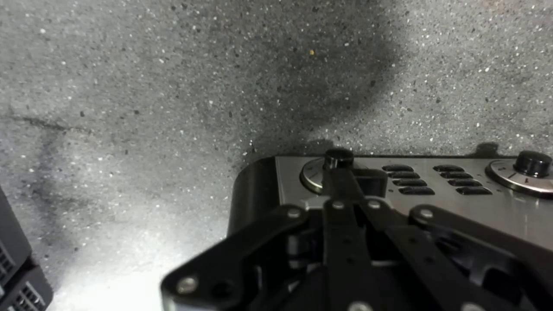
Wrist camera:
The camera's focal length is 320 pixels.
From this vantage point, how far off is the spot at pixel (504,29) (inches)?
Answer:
9.0 inches
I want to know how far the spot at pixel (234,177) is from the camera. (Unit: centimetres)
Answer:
26.4 centimetres
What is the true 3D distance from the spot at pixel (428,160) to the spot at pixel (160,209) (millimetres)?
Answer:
228 millimetres
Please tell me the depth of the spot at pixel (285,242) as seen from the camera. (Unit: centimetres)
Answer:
11.4 centimetres
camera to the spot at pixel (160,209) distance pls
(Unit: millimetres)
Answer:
273 millimetres
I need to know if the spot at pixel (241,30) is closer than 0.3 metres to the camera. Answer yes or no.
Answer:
yes
